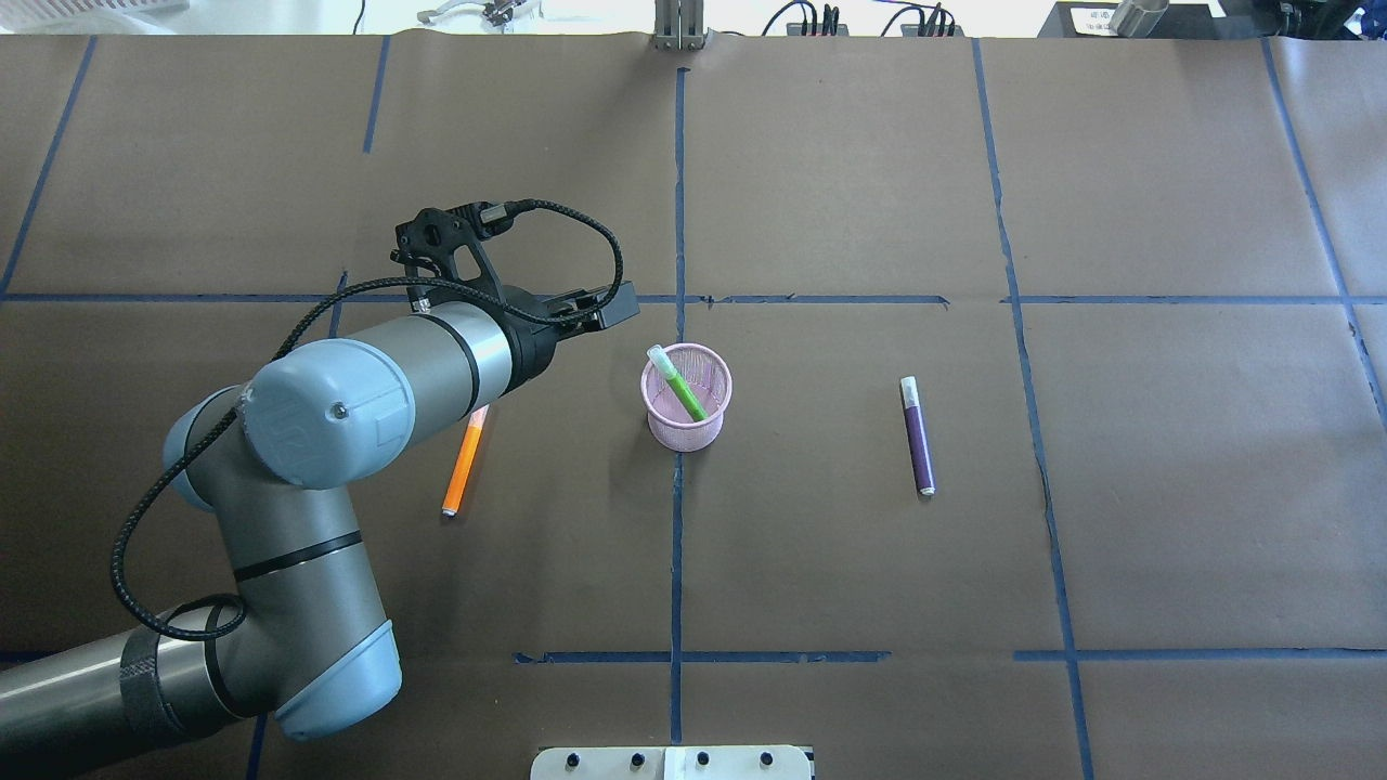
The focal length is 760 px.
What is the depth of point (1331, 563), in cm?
79.5
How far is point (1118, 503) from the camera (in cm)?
81.7
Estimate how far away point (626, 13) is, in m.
1.20
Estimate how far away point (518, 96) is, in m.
1.00
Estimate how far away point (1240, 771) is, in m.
0.73
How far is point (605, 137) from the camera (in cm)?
98.2
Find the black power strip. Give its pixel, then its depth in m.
(808, 25), 1.135 m
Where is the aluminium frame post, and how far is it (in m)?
(678, 24), 0.992 m
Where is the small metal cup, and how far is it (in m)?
(1136, 18), 1.074 m
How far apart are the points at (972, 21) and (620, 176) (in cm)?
66.2
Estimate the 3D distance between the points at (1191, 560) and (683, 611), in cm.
53.5
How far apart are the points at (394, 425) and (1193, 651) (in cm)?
78.9
